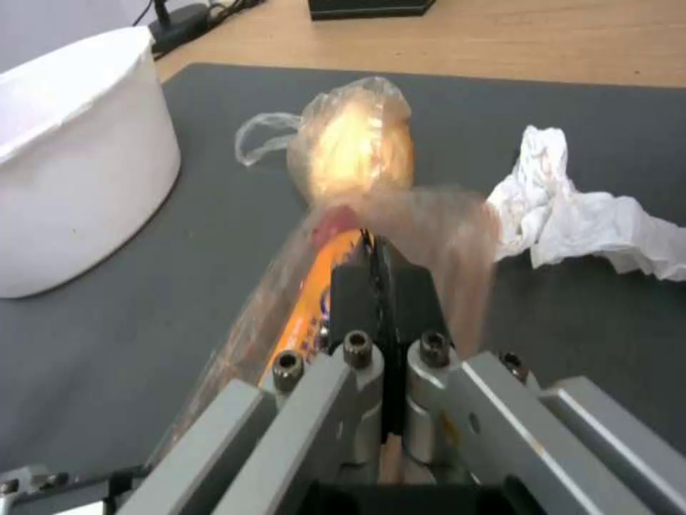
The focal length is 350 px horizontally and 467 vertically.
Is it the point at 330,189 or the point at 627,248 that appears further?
the point at 330,189

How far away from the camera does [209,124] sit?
41.1cm

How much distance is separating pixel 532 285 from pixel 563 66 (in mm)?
210

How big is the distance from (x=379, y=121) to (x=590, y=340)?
14.6 centimetres

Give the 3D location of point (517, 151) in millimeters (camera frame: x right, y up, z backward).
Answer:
(126, 57, -253)

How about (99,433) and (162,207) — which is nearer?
(99,433)

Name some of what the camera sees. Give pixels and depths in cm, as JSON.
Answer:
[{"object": "crumpled tissue", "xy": [572, 214], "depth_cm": 16.9}, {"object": "wrapped bun", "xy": [356, 147], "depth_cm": 22.1}]

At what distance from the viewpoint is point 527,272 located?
191 millimetres

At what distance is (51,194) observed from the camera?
24.4 centimetres

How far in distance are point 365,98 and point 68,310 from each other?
0.830ft

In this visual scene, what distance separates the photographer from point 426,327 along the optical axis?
0.099m

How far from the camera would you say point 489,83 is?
32.1cm

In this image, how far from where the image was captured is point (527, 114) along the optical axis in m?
0.277

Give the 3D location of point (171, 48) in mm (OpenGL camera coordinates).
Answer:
(-346, 313, -697)

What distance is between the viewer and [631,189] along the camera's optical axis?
0.209 metres

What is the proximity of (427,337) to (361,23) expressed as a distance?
50.3cm

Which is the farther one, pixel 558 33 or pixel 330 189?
pixel 558 33

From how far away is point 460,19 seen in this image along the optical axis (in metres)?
0.432
